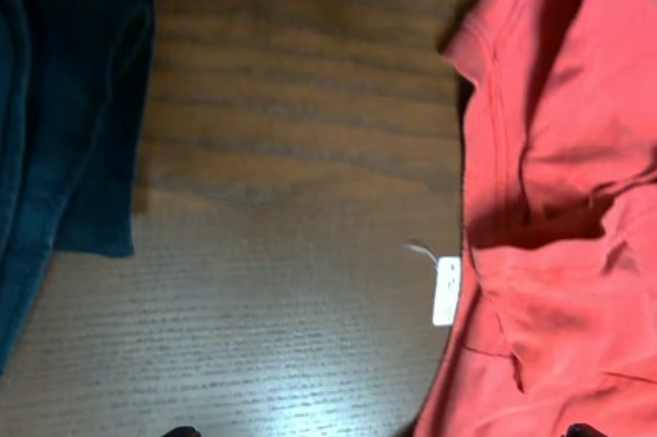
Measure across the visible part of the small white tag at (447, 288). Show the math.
Physical span ≈ 3.3 cm
Edges: (444, 325), (450, 256)
Apparent span = √((450 − 444)² + (325 − 256)²) = 69 px
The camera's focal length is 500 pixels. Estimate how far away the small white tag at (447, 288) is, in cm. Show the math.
Depth = focal length × physical span ÷ apparent span = 500 × 3.3 ÷ 69 = 23.9 cm
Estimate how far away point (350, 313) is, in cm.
22.2
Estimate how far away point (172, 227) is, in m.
0.193
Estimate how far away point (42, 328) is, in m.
0.189
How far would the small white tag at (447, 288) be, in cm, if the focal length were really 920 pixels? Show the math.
Depth = focal length × physical span ÷ apparent span = 920 × 3.3 ÷ 69 = 44.0 cm
